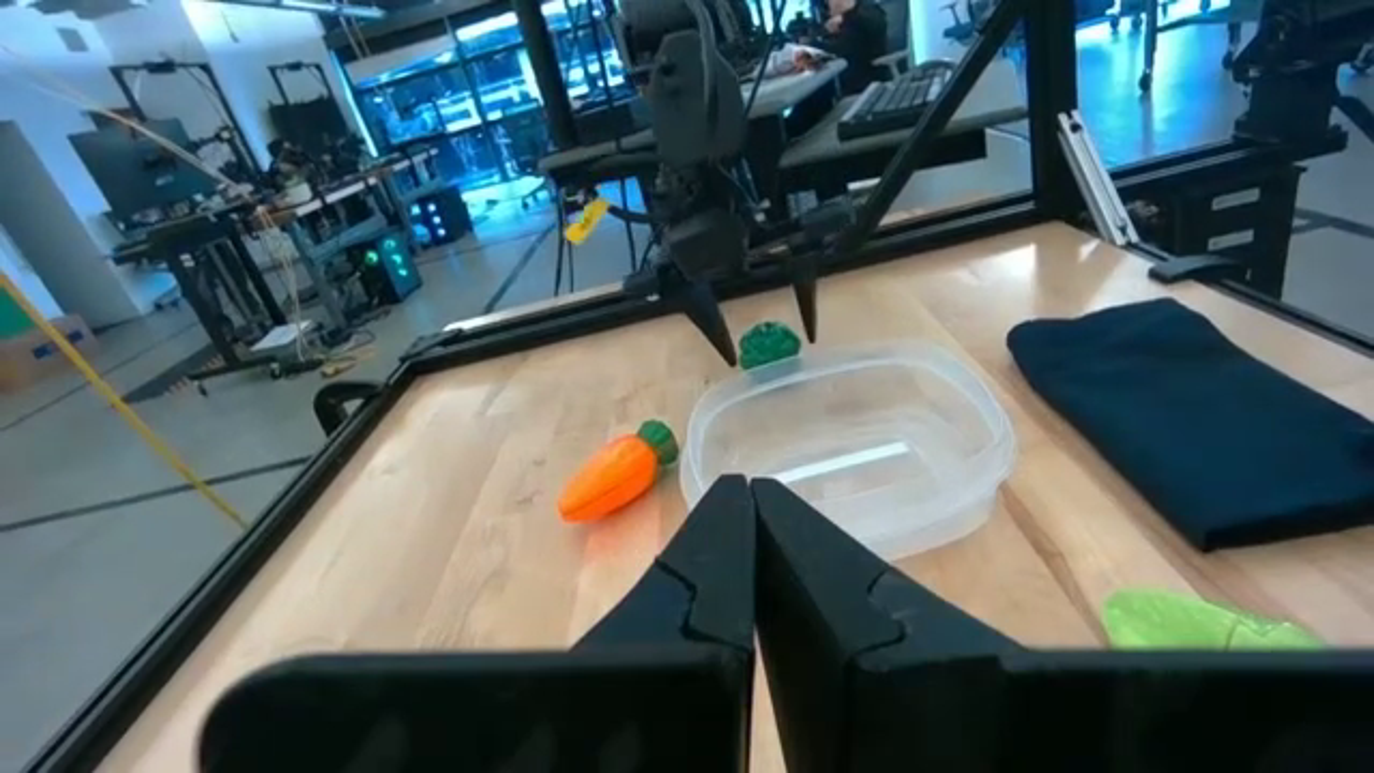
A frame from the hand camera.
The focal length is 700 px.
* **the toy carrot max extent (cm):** 8.9
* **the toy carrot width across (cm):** 3.9
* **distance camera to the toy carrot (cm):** 44.5
